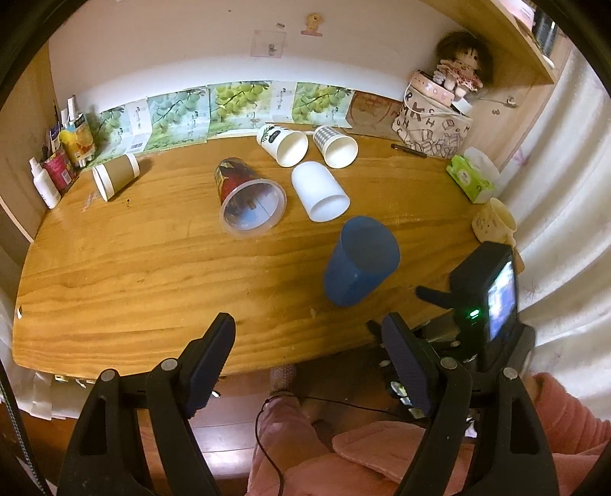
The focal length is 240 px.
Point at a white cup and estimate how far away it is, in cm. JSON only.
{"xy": [319, 190], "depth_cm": 32.3}
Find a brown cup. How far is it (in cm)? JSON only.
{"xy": [114, 176], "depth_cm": 28.8}
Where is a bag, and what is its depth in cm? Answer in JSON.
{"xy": [431, 126], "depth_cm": 48.5}
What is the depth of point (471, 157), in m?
0.480
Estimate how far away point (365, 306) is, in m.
0.297
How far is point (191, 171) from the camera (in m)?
0.376
